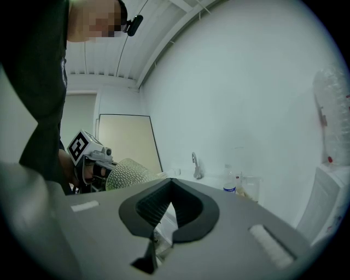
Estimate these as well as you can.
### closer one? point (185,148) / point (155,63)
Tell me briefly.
Out of point (185,148) and point (155,63), closest to the camera is point (185,148).

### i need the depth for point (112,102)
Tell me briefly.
Looking through the camera, point (112,102) is about 146.9 centimeters away.

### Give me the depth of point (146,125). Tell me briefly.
Point (146,125) lies at roughly 150.6 centimeters from the camera.

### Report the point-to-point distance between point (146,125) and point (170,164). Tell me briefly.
Point (146,125) and point (170,164) sit about 83.6 centimeters from each other.

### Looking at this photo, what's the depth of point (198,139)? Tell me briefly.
The distance from the camera to point (198,139) is 78.2 centimeters.

